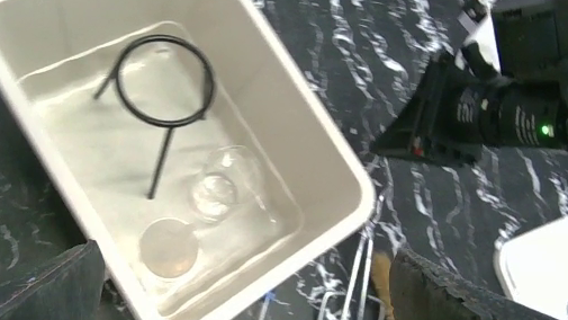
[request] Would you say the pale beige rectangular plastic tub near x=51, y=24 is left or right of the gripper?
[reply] Left.
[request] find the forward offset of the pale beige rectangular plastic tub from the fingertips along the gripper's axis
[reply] 28.2 centimetres.
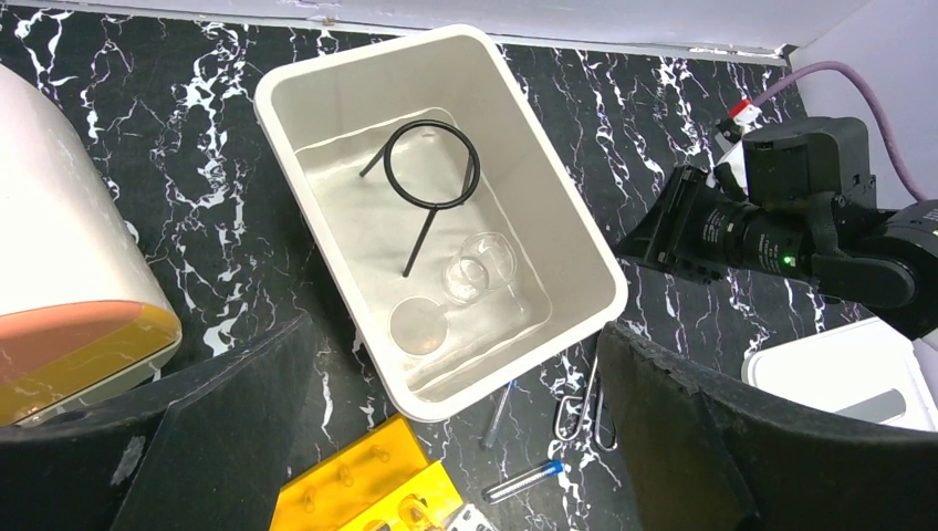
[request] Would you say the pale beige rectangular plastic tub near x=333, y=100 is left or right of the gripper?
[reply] Left.
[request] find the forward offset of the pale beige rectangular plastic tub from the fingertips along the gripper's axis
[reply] 29.6 centimetres.
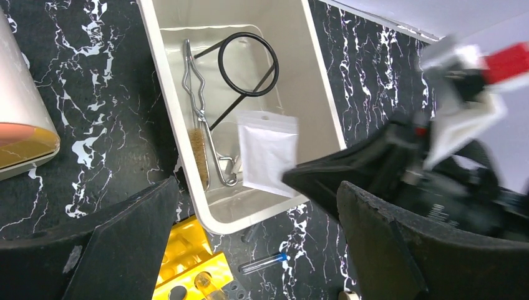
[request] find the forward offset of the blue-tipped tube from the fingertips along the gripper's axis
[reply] 6.1 centimetres.
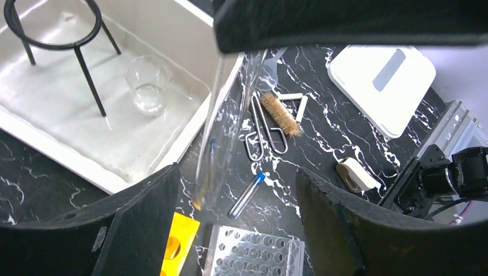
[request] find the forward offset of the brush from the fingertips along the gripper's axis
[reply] 23.6 centimetres.
